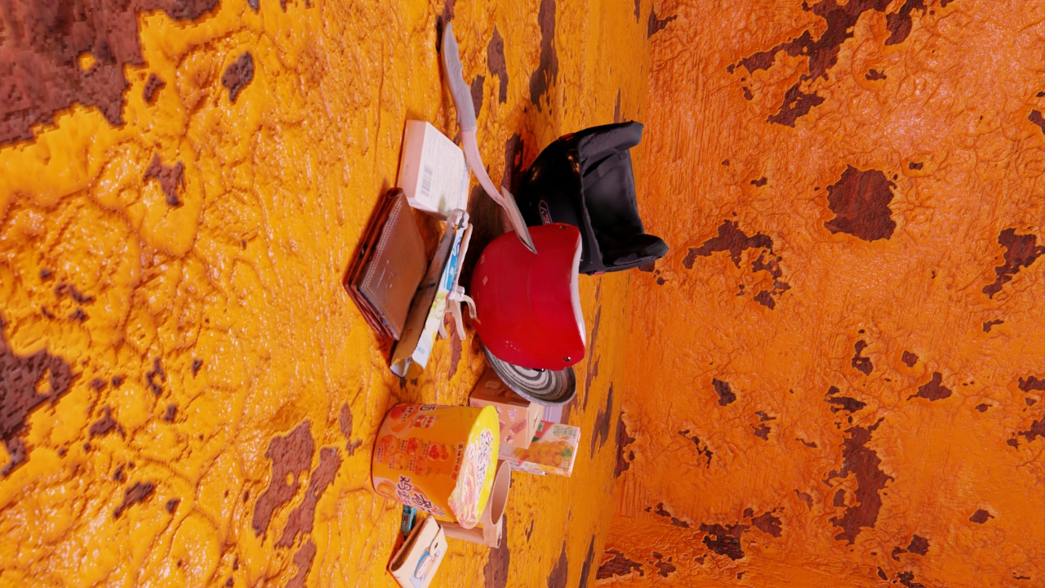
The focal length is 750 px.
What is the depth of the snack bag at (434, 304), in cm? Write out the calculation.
Opposite edges: (466, 212), (402, 377)
Physical size ≈ 19.8 cm
Size in the image = sqrt((466 - 402)^2 + (377 - 212)^2) = 177 px
Depth = focal length * physical size / size in the image = 750 * 19.8 / 177 = 83.9 cm
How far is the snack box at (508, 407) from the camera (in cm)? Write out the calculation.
Opposite edges: (472, 390), (534, 435)
Physical size ≈ 11.8 cm
Size in the image = sqrt((534 - 472)^2 + (435 - 390)^2) = 77 px
Depth = focal length * physical size / size in the image = 750 * 11.8 / 77 = 114.9 cm
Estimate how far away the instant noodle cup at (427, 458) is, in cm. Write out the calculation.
Opposite edges: (371, 465), (497, 465)
Physical size ≈ 14.2 cm
Size in the image = 497 - 371 = 126 px
Depth = focal length * physical size / size in the image = 750 * 14.2 / 126 = 84.5 cm
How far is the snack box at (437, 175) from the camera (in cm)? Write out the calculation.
Opposite edges: (430, 123), (430, 214)
Physical size ≈ 10.3 cm
Size in the image = 214 - 123 = 91 px
Depth = focal length * physical size / size in the image = 750 * 10.3 / 91 = 84.9 cm
